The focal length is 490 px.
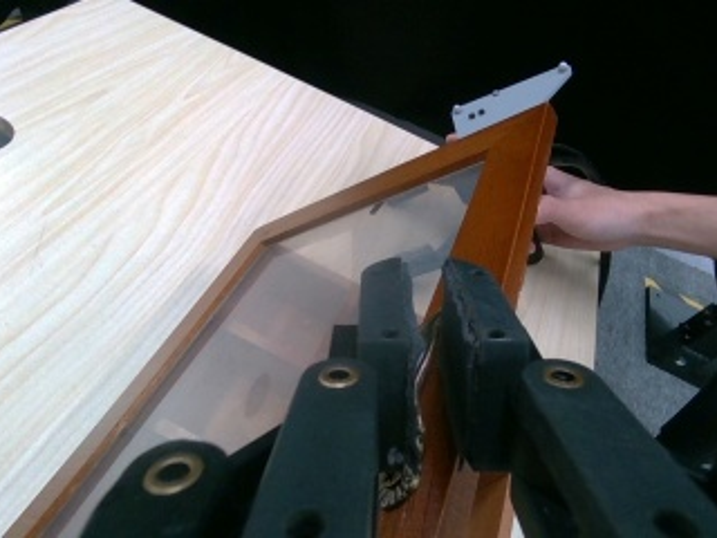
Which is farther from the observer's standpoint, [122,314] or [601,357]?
[601,357]

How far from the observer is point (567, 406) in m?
0.07

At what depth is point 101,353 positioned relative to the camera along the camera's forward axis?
0.981 feet

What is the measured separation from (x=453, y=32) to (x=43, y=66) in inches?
21.07

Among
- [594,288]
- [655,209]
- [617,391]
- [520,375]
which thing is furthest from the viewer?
[617,391]

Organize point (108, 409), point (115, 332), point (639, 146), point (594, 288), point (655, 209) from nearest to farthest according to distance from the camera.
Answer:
point (108, 409) < point (115, 332) < point (655, 209) < point (594, 288) < point (639, 146)

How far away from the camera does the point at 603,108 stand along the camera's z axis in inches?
27.29

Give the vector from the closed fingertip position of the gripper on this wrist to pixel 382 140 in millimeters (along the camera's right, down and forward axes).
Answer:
(11, -142, 393)

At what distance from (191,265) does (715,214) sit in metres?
0.40

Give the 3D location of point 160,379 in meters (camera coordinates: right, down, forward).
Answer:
(-0.106, 0.059, 0.263)

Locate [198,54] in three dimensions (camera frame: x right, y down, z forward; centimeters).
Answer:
(-16.6, -22.3, 51.1)

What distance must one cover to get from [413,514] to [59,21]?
1.875 ft

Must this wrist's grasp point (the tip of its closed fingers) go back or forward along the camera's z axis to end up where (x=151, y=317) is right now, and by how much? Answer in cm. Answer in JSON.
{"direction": "forward", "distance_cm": 20.9}

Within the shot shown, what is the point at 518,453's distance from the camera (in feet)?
0.25

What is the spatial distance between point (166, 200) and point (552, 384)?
367 millimetres

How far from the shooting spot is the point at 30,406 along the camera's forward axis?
271mm

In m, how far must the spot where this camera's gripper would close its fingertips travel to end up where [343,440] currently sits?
0.06

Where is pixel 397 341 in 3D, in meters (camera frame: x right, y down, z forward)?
(0.006, 0.012, 0.079)

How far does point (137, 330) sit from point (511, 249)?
0.26 metres

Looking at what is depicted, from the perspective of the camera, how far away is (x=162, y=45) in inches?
19.80

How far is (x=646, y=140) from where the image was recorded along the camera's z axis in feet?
2.27

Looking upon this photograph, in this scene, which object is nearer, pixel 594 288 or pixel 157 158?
pixel 157 158

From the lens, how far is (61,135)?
0.40 meters

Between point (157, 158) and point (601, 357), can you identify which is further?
point (601, 357)

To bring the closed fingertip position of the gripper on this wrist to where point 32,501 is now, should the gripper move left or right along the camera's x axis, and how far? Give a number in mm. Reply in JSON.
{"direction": "left", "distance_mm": 170}

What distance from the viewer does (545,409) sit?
0.06m

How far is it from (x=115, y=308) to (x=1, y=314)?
0.06m
